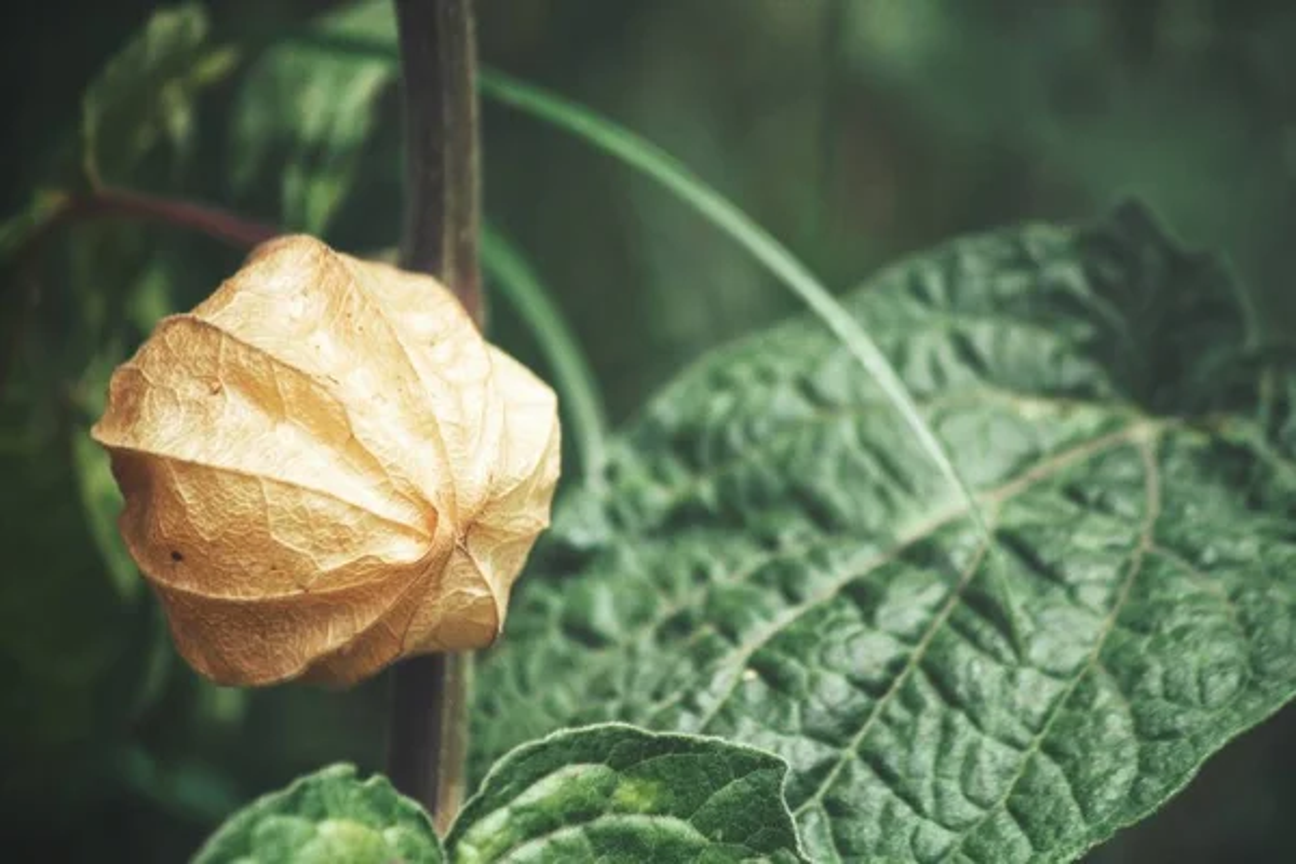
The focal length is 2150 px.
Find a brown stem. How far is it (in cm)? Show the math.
Location: (169, 214)
Opposite edges: (68, 199), (279, 234)
Apparent size = √((279 - 68)² + (234 - 199)²) = 214 px
Real size ≈ 1.9 cm
Depth = focal length × real size / apparent size = 2150 × 1.9 / 214 = 19.1 cm
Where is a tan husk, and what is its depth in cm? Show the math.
Location: (327, 469)
Opposite edges: (93, 430), (547, 504)
Apparent size = √((547 - 93)² + (504 - 430)²) = 460 px
Real size ≈ 3.4 cm
Depth = focal length × real size / apparent size = 2150 × 3.4 / 460 = 15.9 cm
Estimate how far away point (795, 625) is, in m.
0.186
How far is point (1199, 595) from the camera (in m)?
0.180
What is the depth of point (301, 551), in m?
0.156
